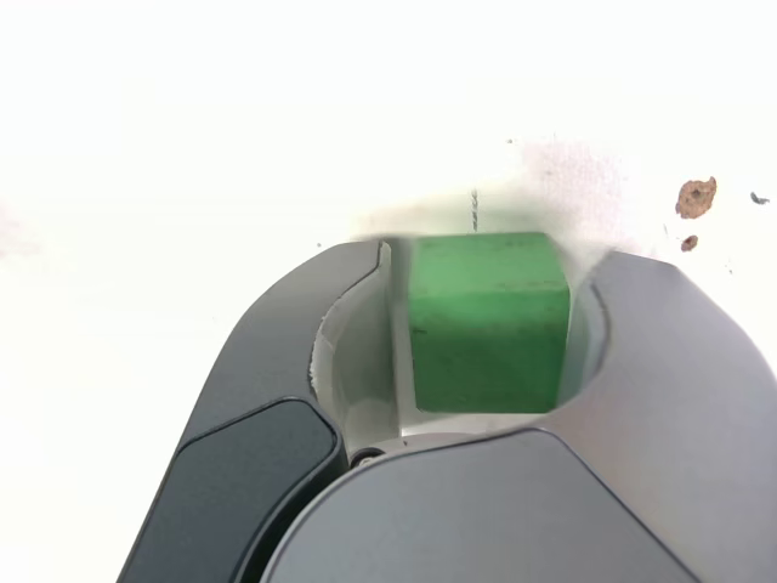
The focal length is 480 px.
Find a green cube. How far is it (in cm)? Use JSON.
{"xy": [489, 294], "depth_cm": 11.5}
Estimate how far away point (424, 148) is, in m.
0.14
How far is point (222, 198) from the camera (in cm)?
15.6
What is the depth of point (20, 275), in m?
0.18
